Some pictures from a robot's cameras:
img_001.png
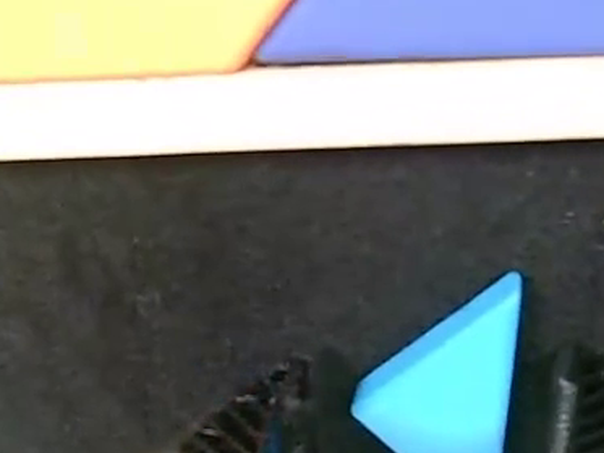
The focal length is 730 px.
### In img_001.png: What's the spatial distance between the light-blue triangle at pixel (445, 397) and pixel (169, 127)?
That's roughly 5.6 cm.

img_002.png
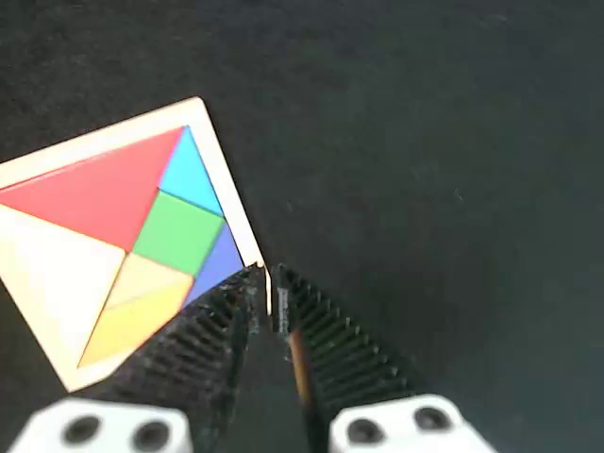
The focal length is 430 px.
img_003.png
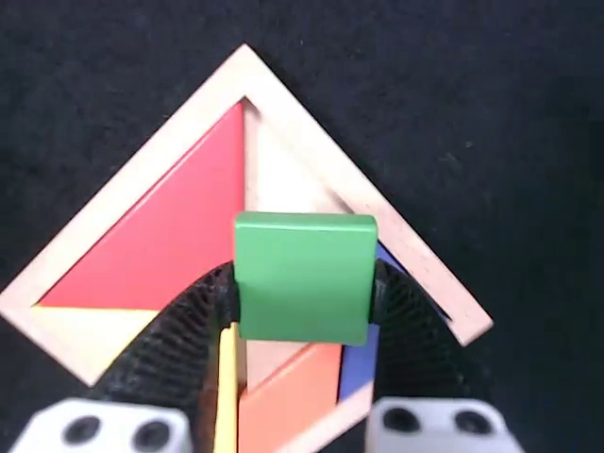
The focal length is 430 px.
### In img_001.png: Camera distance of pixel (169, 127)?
Depth: 10.0 cm.

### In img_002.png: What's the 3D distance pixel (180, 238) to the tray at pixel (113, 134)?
6.0 cm

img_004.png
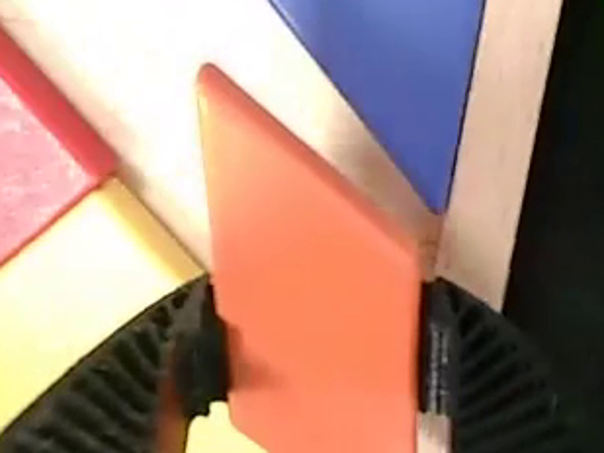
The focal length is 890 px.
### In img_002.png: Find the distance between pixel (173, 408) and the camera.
Estimated at 8.0 cm.

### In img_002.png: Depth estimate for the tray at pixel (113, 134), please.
Roughly 20.5 cm.

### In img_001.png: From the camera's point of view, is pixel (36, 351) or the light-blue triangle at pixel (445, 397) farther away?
It's pixel (36, 351).

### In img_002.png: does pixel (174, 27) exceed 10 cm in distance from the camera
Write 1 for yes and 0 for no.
1

